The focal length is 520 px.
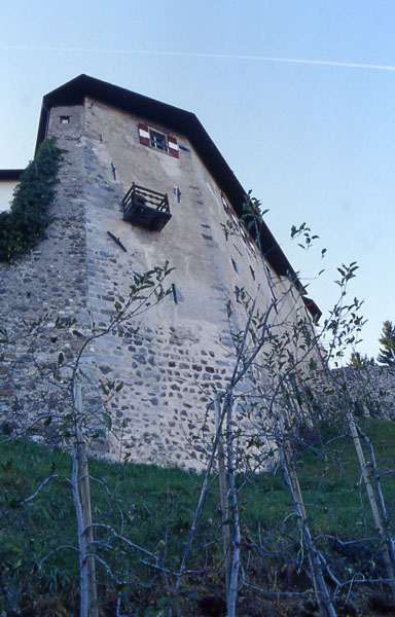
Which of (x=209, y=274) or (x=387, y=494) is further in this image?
(x=209, y=274)

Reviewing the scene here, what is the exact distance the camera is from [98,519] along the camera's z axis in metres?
3.89

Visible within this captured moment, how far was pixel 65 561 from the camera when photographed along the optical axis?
13.0 ft

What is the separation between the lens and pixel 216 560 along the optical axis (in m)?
4.23

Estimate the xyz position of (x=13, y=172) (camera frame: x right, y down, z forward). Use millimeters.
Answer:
(-4880, -3622, 13711)

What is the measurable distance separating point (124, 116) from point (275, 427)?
40.2 feet

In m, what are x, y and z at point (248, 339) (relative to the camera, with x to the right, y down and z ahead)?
(1.15, 0.71, 11.62)

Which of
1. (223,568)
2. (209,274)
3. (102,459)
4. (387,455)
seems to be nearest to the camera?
(223,568)

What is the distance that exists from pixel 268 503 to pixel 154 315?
5105 millimetres

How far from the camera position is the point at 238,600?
3.75m

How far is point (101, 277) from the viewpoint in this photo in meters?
10.6

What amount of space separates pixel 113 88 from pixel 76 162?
3086 mm

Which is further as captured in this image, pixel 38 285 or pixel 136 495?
pixel 38 285

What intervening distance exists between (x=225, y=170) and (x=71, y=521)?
13.1 meters

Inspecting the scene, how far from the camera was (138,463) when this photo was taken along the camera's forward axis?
8539mm

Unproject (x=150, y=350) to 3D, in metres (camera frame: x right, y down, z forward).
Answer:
(-0.92, 0.82, 10.14)

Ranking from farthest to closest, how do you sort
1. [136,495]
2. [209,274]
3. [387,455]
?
[209,274]
[387,455]
[136,495]

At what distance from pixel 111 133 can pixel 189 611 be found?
12155 mm

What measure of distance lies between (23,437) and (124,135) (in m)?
8.91

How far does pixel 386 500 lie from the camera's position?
6.60m

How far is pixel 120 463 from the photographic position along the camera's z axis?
25.8ft

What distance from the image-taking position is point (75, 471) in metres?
3.33

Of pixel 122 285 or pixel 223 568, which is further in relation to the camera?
pixel 122 285
